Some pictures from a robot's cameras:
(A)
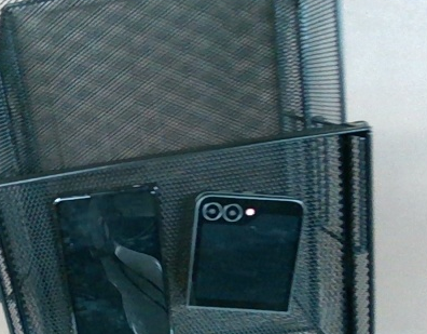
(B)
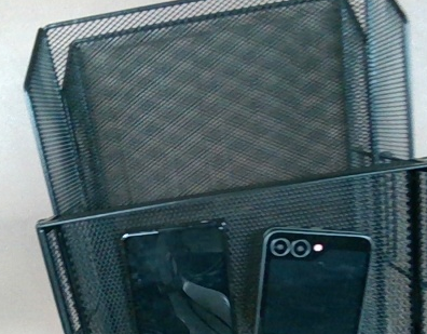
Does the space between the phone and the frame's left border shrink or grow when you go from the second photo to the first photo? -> shrink
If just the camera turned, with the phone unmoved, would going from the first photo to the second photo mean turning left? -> yes
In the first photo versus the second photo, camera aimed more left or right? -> right
